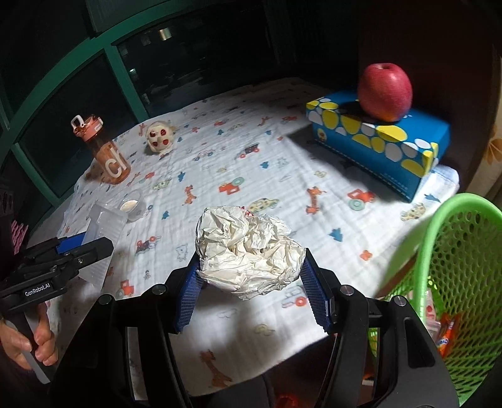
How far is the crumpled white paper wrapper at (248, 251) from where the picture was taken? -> about 9.4 cm
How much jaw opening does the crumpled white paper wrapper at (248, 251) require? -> about 5.7 cm
